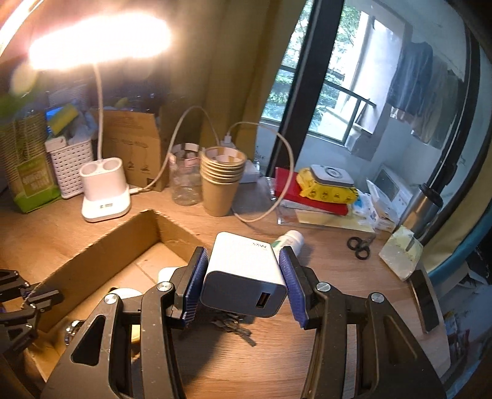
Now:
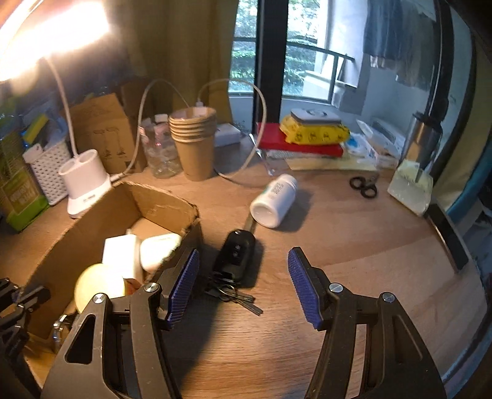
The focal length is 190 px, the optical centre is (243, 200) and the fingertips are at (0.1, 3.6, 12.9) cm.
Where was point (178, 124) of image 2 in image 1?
[210, 165]
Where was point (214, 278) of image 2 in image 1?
[221, 313]
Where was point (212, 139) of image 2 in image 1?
[237, 184]
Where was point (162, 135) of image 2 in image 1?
[191, 168]
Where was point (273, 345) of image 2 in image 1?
[261, 370]
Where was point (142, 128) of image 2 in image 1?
[173, 155]
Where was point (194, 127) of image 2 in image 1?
[225, 171]
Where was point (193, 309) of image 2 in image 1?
[200, 334]
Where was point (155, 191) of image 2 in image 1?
[181, 228]
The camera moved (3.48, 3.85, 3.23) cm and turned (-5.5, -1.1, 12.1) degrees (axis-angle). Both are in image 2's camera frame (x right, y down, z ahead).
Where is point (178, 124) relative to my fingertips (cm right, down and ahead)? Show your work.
In image 1: (210, 165)
Lens distortion: too large to triangulate
Depth by eye: about 23.9 cm
Right of the camera: about -9.1 cm
Down from the camera: about -10.7 cm
Offset = (right, down, depth) - fingertips = (-9.1, -10.7, 23.9) - (0.1, 3.6, 12.9) = (-9.2, -14.3, 11.0) cm
Between the fingers? no
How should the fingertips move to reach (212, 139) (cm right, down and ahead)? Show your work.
In image 1: (237, 184)
Lens distortion: too large to triangulate
Depth by eye: about 27.7 cm
Right of the camera: about -4.6 cm
Down from the camera: about -9.4 cm
Offset = (right, down, depth) - fingertips = (-4.6, -9.4, 27.7) - (0.1, 3.6, 12.9) = (-4.7, -13.0, 14.8) cm
Between the fingers? no
